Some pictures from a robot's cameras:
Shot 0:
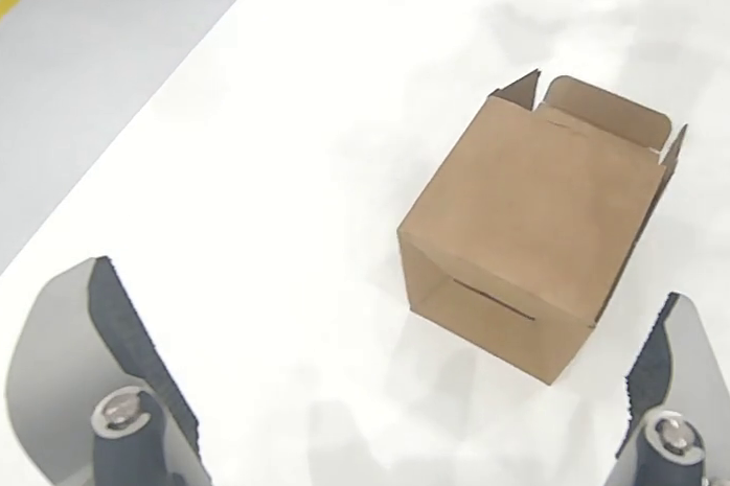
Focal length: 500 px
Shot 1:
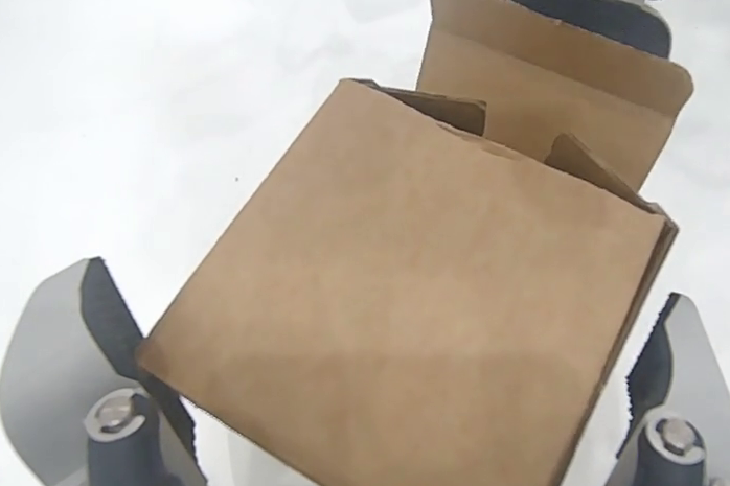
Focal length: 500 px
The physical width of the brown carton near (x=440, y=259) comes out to 3.2 in.
